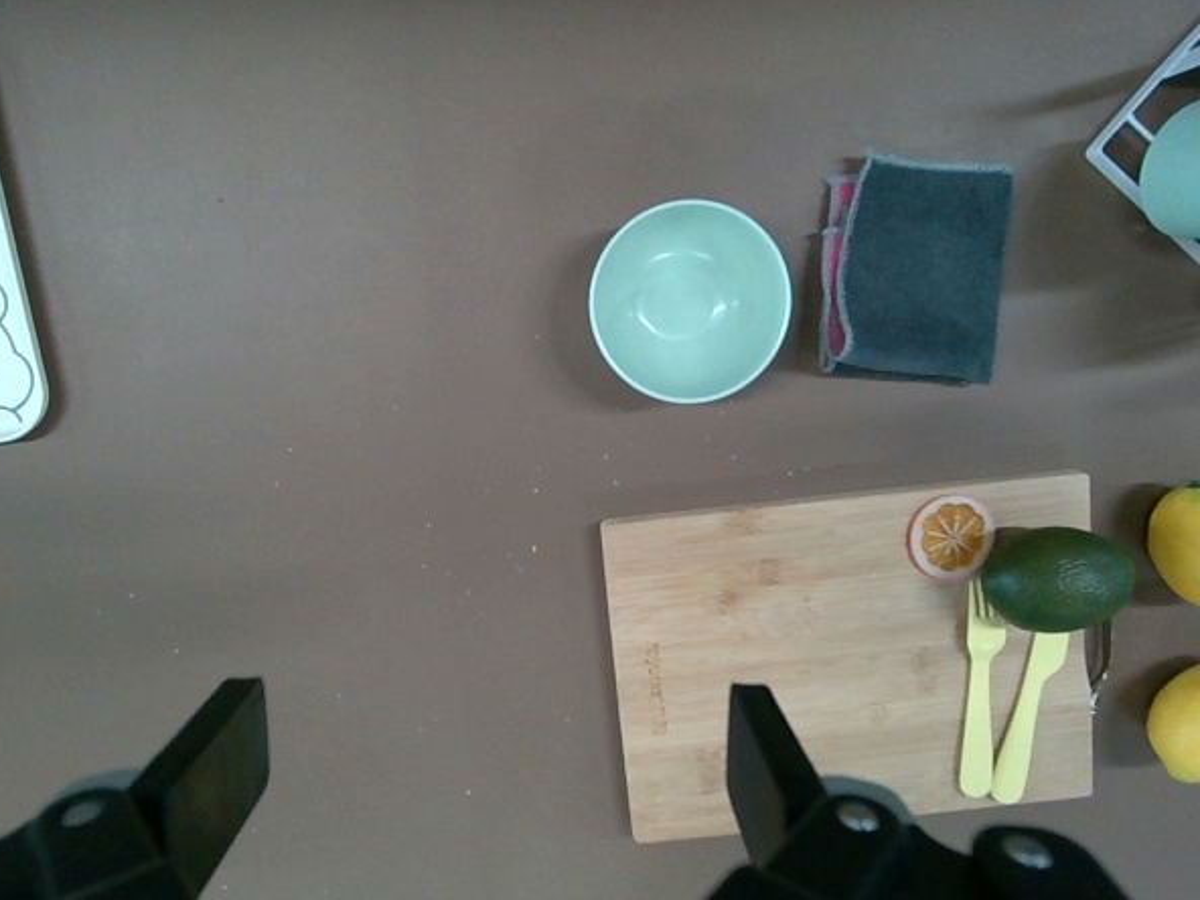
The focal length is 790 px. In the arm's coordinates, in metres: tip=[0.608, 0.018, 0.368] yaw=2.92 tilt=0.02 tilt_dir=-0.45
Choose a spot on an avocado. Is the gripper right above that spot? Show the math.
Avocado: pixel (1053, 576)
Spot straight below the gripper: (543, 444)
Gap right in the image ≈ 0.308 m
Gap up in the image ≈ -0.073 m
Image right, in the arm's axes = (cos(yaw), sin(yaw)) = (cos(2.92), sin(2.92)) = (-0.976, 0.220)
Image up, in the arm's axes = (-sin(yaw), cos(yaw)) = (-0.220, -0.976)
Move = gap right * image right + gap up * image up = 0.308 * (-0.976, 0.220) + (-0.073) * (-0.220, -0.976) = (-0.285, 0.139) m
New position = tip + move = (0.608, 0.018) + (-0.285, 0.139) = (0.323, 0.157) m
Length of the move = sqrt((-0.285)^2 + 0.139^2) = 0.317 m
Lined up (within 0.02 m)? 0.317 >= 0.02, so no
